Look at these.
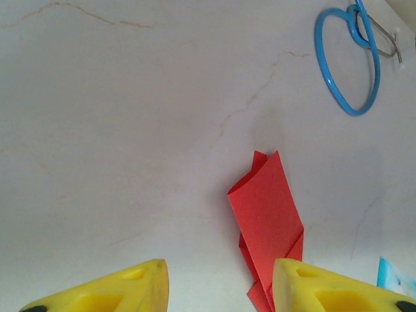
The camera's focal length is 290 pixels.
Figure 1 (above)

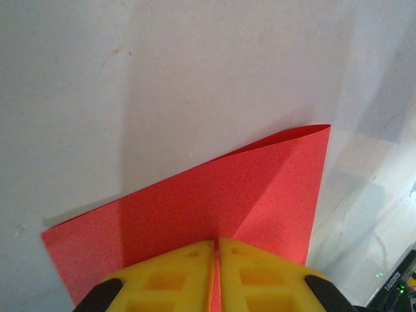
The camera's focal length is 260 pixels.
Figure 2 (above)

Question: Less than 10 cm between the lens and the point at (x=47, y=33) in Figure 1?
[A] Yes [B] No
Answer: [B]

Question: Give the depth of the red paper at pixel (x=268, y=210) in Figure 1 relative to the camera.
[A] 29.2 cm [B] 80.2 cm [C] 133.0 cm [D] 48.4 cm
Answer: [A]

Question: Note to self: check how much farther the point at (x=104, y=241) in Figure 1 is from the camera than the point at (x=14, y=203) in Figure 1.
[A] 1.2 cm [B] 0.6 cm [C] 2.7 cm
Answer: [C]

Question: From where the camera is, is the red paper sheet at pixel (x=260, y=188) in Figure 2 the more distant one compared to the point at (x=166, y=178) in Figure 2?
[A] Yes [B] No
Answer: [A]

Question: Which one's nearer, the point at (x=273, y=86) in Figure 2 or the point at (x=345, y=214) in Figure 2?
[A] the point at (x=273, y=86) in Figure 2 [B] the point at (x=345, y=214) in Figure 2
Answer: [A]

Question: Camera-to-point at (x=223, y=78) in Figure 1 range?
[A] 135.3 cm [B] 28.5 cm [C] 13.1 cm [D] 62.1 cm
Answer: [B]

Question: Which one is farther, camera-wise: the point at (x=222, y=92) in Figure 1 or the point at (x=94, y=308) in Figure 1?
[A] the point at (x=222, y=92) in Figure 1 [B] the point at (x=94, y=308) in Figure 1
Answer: [A]

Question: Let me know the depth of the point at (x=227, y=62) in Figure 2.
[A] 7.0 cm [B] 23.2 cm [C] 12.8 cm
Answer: [A]

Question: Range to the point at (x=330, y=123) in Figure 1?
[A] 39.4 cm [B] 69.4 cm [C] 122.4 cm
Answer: [A]

